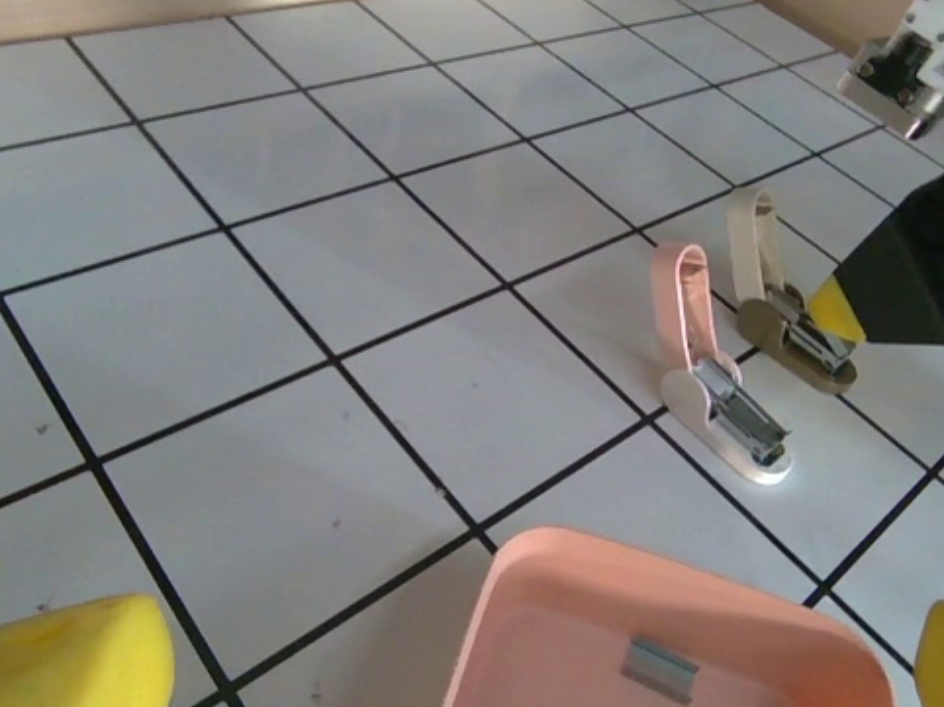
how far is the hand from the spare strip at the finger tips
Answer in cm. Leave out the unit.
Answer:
19.3
